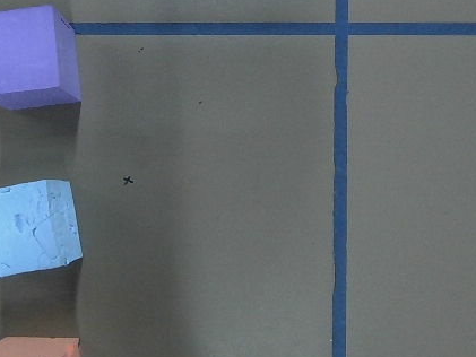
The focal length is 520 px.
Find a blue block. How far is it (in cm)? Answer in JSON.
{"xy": [23, 223], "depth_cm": 36.3}
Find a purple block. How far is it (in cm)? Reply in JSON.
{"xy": [26, 54], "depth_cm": 36.9}
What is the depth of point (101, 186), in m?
0.418
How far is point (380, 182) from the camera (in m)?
0.403
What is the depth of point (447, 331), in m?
0.391
